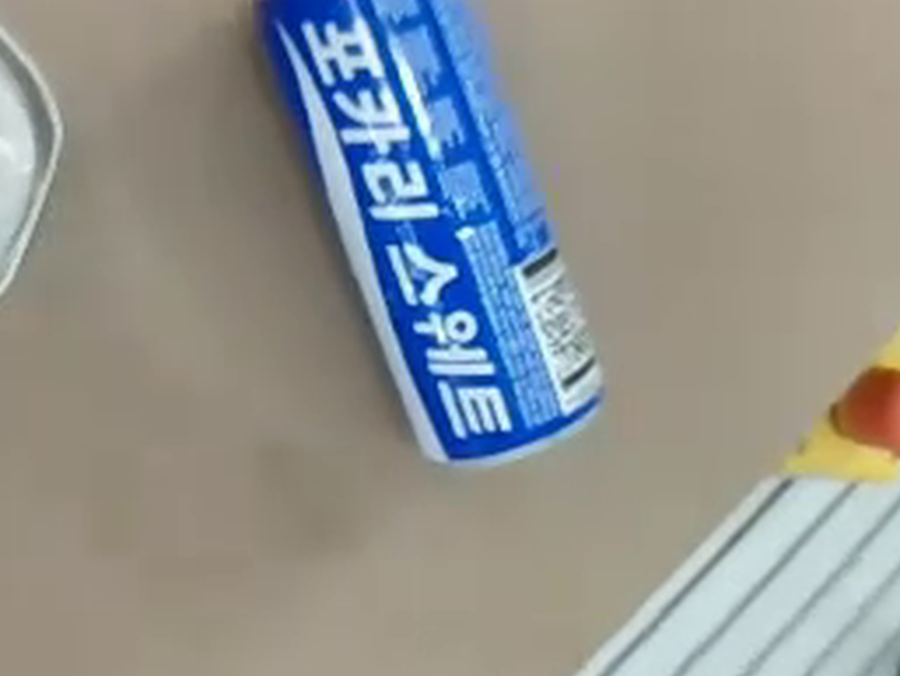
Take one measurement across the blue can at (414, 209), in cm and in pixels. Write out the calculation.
Real size ≈ 4.9 cm
Edges: (342, 237), (525, 167)
Apparent size = √((525 − 342)² + (237 − 167)²) = 196 px
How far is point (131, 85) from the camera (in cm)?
31.8
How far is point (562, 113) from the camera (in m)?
0.359
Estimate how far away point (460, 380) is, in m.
0.316
